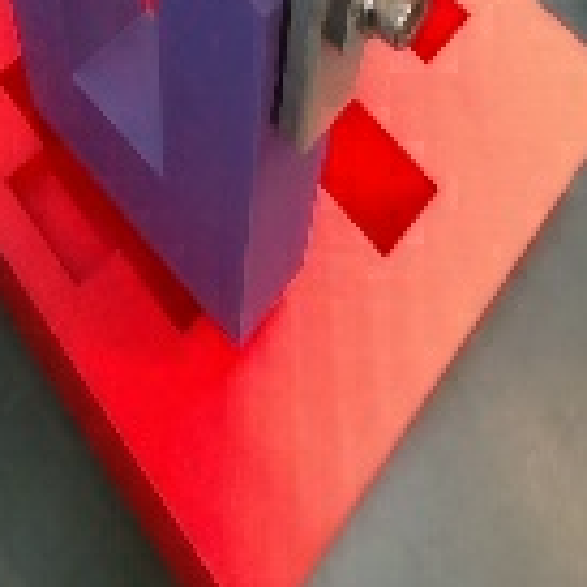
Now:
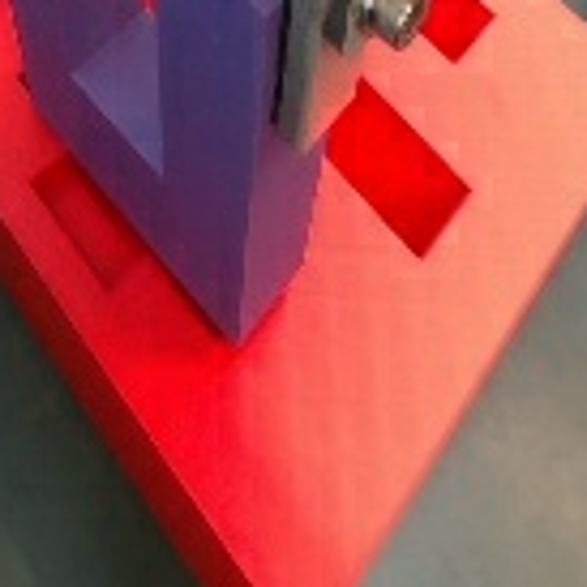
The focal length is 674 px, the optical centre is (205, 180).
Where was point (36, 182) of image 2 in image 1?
[11, 179]
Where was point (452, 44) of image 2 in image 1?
[425, 45]
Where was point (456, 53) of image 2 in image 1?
[429, 53]
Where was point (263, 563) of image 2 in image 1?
[221, 549]
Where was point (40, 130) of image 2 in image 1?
[17, 129]
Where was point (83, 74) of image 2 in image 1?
moved
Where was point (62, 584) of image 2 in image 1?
[35, 567]
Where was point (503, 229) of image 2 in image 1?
[468, 227]
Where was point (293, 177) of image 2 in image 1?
moved
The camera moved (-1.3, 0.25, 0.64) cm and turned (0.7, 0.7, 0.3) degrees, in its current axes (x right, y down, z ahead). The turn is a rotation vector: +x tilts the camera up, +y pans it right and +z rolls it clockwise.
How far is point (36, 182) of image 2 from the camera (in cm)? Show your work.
Match in image 1: (11, 179)
Lens distortion: small
Corrected for the turn = (11, 179) rotated by (-0.7, -0.7, -0.3) degrees = (2, 188)
Disparity in x = 2 − 36 = -34 px
Pixels from centre = 2 − 205 = -203 px
Depth = (focal length × move right − pixels from centre × move ahead) / disparity = (674 × (-1.3) − (-203) × 0.64) / (-34) = (-876.2 − (-129.92)) / (-34) = -746.28 / (-34) = 21.9 cm
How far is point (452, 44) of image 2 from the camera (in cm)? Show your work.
Match in image 1: (425, 45)
Lens distortion: small, but non-square pixels can throw off triangulation
Depth ≈ 31.1 cm
